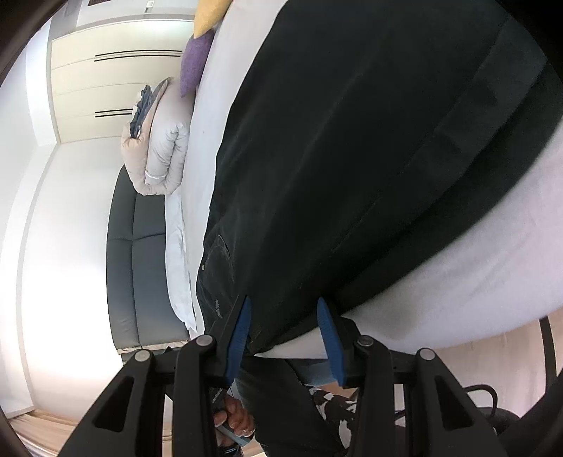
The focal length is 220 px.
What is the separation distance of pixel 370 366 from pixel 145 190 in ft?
5.031

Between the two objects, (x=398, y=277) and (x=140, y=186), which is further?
(x=140, y=186)

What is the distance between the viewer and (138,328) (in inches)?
47.25

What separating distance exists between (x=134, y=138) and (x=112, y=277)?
1086 millimetres

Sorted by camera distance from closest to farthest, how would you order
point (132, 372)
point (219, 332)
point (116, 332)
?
point (132, 372)
point (219, 332)
point (116, 332)

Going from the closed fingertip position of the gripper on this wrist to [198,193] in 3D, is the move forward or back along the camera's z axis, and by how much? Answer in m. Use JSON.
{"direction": "forward", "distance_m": 0.475}

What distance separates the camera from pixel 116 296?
1.240 m

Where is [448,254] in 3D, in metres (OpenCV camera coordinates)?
(0.068, 0.005, 0.070)

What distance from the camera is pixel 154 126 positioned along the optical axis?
84.7cm

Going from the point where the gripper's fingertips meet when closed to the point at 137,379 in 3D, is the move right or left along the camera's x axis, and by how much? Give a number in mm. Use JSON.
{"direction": "left", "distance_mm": 49}

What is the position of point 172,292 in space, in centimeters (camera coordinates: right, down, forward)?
(-66.4, 30.3, 115.6)

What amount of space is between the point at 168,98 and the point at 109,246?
124.7cm

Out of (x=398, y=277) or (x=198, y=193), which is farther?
(x=198, y=193)

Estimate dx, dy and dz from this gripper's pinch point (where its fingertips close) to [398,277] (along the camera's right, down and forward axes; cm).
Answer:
(5.3, -2.0, -4.0)

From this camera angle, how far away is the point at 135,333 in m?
1.180

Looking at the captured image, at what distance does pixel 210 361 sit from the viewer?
2.67 inches

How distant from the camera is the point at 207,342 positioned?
7.5cm

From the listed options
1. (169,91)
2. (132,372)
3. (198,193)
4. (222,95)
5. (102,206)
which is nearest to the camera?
(132,372)

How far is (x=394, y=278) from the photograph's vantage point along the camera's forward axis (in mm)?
91

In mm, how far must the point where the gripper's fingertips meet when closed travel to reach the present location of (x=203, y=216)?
478

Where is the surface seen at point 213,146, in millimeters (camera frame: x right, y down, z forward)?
(-157, -217, 439)

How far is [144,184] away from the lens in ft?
3.716

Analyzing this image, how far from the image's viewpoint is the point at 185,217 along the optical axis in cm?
95.7

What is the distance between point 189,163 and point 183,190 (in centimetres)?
23.9

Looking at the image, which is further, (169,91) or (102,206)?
(102,206)

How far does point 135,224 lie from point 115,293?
592mm

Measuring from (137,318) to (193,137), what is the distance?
128.1 cm
